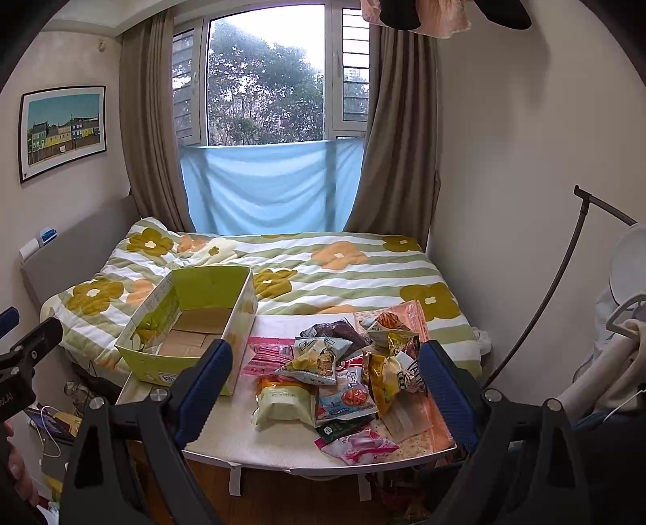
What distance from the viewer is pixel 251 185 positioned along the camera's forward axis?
1.55 metres

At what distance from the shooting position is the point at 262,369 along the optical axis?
0.42 metres

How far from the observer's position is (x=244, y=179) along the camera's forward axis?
1527mm

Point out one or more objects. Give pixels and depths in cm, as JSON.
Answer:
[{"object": "cream packet", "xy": [285, 406], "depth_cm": 36.1}]

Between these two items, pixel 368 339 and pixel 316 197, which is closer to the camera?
pixel 368 339

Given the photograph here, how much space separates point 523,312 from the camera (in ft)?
2.14

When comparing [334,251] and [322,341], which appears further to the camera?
[334,251]

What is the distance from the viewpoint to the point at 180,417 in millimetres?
69

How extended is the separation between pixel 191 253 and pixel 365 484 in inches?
54.47

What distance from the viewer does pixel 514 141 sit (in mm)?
599

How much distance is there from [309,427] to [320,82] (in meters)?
1.81

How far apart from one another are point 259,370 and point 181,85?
1977 mm

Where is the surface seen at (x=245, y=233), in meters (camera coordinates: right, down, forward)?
(-0.544, -0.294, 1.681)

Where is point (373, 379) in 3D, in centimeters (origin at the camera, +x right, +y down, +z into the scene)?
(8.0, 16.4, 36.6)

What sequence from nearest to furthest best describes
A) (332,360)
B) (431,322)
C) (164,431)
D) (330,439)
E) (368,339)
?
(164,431)
(330,439)
(332,360)
(368,339)
(431,322)

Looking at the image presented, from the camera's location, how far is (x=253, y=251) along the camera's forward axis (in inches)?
50.60

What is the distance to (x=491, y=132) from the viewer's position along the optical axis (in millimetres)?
723

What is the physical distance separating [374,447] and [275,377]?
0.685 ft
